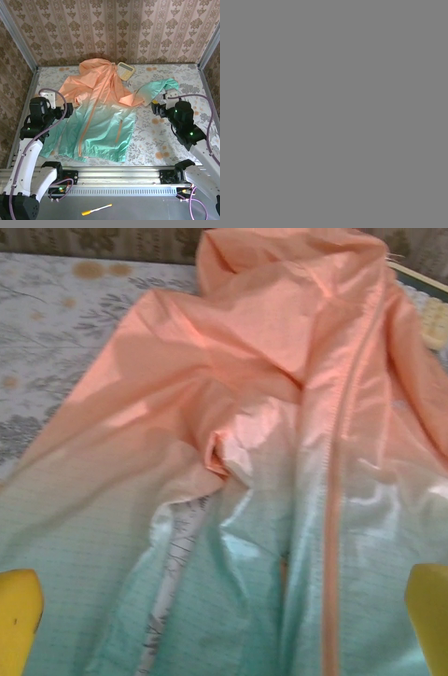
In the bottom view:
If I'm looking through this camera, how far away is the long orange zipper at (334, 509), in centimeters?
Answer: approx. 32.4 centimeters
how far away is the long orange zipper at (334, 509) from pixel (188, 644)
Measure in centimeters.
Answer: approx. 16.5 centimeters
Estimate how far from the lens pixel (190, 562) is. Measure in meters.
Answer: approx. 0.302 meters
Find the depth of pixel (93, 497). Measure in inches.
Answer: approx. 12.2 inches
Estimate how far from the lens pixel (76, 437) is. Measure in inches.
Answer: approx. 12.8 inches
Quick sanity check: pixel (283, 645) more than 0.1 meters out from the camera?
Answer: yes
